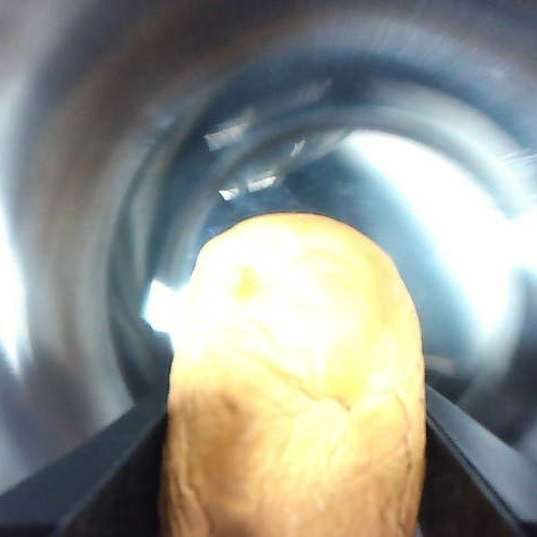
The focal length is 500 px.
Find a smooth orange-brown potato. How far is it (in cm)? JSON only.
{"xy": [297, 431], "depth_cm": 8.0}
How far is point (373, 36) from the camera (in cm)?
15.0
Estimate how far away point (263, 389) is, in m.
0.08
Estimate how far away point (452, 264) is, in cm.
18.0
